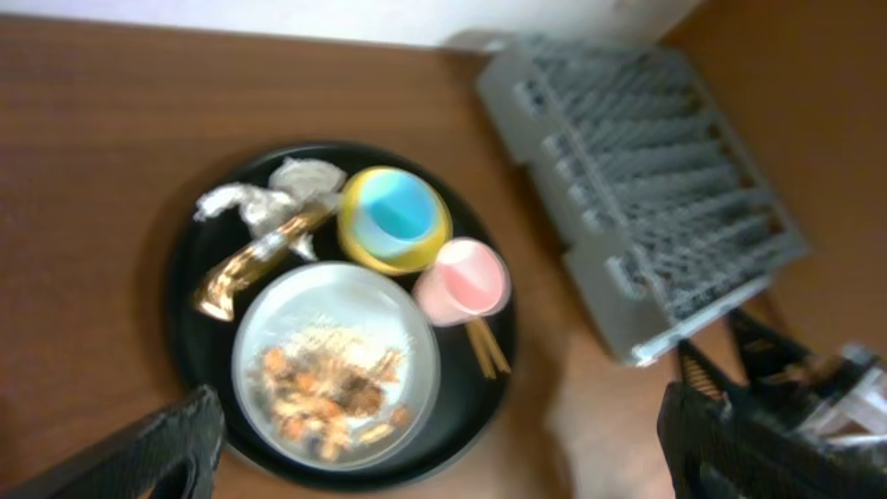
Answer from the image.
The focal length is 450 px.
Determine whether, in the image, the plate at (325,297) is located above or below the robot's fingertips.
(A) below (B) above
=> (B)
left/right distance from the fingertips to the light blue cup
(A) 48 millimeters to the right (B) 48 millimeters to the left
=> (B)
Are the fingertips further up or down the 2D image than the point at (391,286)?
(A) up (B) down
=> (B)
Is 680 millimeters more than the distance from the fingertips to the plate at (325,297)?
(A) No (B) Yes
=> (B)
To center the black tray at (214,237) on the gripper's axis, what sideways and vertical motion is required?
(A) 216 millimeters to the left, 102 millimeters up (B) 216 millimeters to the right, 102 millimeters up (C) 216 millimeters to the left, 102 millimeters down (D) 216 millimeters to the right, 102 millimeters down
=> (C)
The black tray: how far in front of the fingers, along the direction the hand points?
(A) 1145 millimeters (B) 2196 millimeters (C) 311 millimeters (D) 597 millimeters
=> (C)
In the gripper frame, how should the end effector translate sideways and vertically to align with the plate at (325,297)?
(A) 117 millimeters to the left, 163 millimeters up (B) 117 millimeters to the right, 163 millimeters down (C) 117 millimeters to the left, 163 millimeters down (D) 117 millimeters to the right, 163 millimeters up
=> (C)
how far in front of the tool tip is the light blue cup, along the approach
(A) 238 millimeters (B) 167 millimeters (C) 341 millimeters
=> (C)
